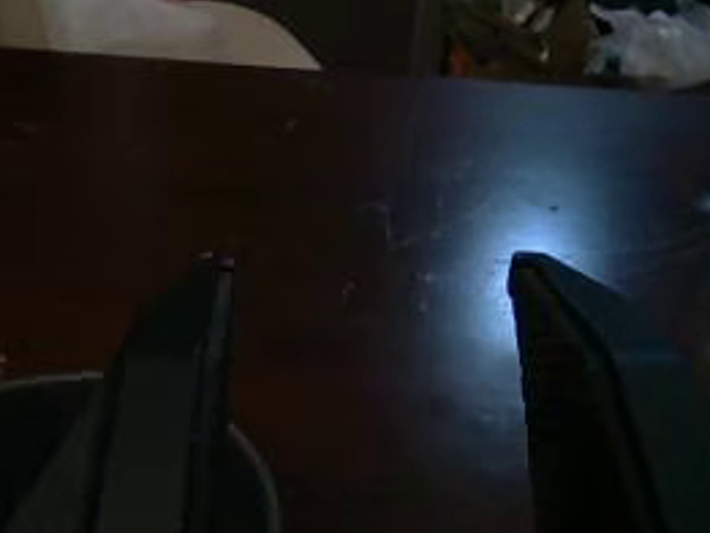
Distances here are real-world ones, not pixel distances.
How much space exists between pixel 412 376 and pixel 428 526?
6.6 cm

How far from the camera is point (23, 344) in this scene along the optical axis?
1.219 ft

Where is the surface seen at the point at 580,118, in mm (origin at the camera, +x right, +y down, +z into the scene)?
(108, -72, 550)

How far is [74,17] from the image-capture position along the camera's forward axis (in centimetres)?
110.4

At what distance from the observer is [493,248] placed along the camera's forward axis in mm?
446

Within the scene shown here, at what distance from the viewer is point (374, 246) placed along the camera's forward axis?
441 millimetres

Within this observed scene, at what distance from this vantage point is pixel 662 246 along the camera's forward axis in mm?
457

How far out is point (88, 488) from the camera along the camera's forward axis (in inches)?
2.97

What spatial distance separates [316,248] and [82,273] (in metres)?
0.090

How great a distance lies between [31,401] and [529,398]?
0.188m

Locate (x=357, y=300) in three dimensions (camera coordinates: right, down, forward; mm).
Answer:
(0, 12, 408)

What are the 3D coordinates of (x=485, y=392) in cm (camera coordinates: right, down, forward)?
(4.1, 4.0, 37.0)

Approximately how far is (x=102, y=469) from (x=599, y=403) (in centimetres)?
3.6

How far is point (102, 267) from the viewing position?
414 millimetres

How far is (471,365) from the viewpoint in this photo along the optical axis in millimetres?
383

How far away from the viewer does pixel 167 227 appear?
17.38 inches

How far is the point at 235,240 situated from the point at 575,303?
343 millimetres
